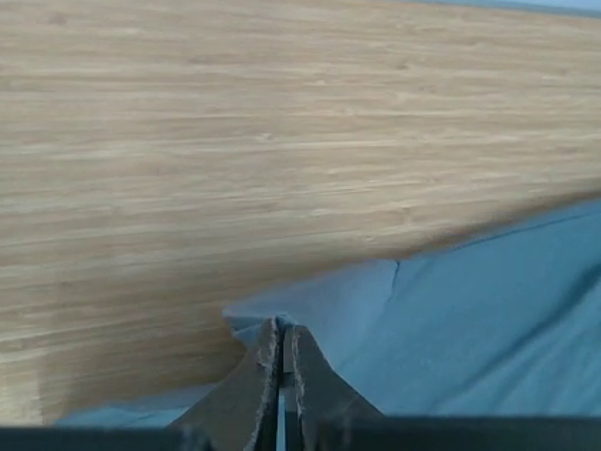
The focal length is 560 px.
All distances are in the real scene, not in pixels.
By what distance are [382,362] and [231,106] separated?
0.20m

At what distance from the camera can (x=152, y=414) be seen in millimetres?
308

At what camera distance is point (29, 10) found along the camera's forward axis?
0.32 m

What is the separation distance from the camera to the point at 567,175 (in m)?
0.47

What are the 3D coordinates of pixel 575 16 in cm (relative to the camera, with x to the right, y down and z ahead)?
(24.3, -18.4, 50.5)

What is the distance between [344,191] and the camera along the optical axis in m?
0.39

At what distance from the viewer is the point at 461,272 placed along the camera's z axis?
411 millimetres

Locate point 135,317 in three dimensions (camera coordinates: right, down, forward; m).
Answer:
(-0.095, 0.053, 0.318)

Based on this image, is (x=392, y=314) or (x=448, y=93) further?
(x=448, y=93)

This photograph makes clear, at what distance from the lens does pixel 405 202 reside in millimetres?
405

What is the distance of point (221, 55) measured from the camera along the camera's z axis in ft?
1.20

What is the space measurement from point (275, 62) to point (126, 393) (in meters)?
0.23

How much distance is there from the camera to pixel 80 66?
32.8cm

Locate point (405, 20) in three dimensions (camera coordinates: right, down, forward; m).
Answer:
(0.078, -0.152, 0.428)

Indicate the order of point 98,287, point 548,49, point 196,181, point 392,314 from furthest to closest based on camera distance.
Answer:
point 548,49 > point 392,314 > point 196,181 > point 98,287

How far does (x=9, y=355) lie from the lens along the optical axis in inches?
11.39

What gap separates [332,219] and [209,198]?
85mm

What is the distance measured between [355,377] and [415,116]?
0.635 ft

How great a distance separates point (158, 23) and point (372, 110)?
155 millimetres

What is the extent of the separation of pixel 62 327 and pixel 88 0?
0.19m

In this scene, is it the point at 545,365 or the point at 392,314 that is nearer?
the point at 392,314

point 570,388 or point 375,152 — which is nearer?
point 375,152

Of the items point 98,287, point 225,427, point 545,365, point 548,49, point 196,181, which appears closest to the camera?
point 225,427
